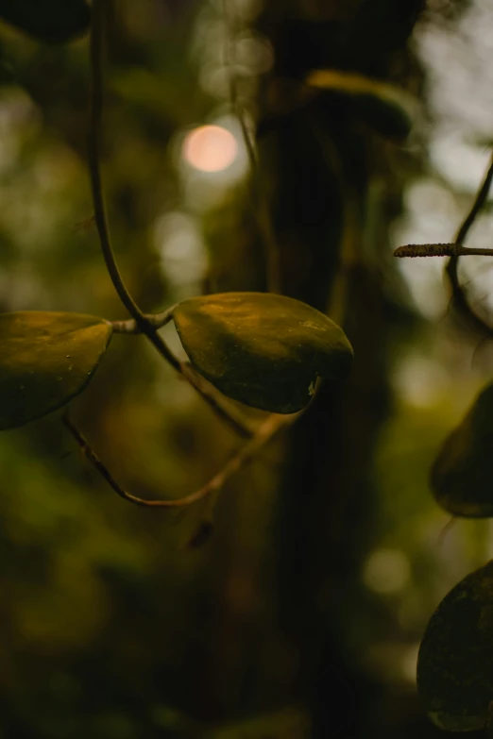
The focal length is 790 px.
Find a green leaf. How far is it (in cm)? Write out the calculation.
Location: (262, 347)
Edges: (175, 323), (348, 370)
Size in the image = √((348 - 175)² + (370 - 323)²) = 179 px
Real size ≈ 7.0 cm
Depth = focal length × real size / size in the image = 790 × 7.0 / 179 = 30.9 cm
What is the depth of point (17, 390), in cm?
29.6
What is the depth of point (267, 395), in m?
0.294
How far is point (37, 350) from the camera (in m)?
0.308
